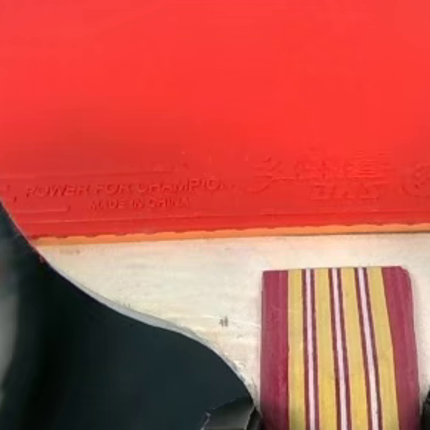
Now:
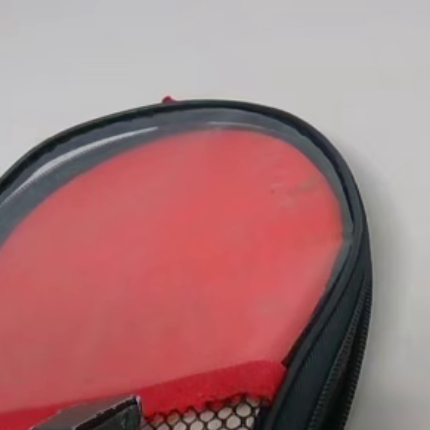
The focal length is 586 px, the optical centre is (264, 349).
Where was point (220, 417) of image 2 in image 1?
moved
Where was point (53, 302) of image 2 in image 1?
hidden
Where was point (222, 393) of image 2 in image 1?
moved
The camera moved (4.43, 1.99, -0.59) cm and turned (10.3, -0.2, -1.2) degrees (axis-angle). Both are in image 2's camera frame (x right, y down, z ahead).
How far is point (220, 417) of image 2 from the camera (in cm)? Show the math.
In image 1: it moved, so can't triangulate
Depth ≈ 12.7 cm
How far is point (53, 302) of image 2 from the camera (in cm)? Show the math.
In image 1: hidden, so can't triangulate
Depth ≈ 18.3 cm
